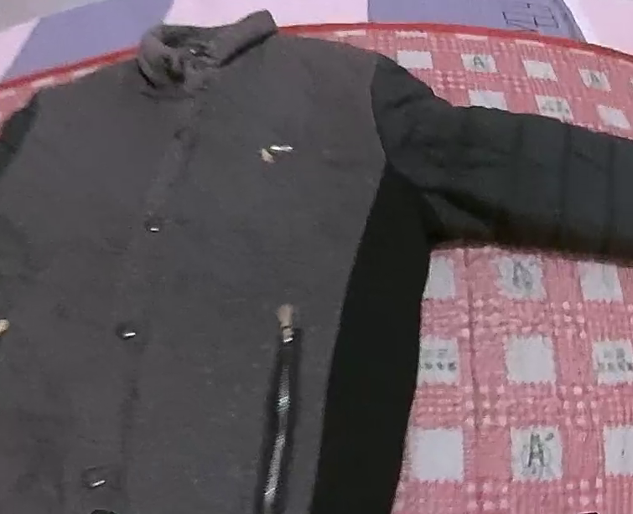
**Question:** how about the red checked mat at <619, 388>, is it farther than 0.19 meters from the camera
It may not be in the frame, in which case answer "NOT_FOUND".
**Answer:** Yes

**Question:** If you measured from the camera, would the point at <153, 228> or the point at <206, 59> be closer?
**Answer:** point at <153, 228>

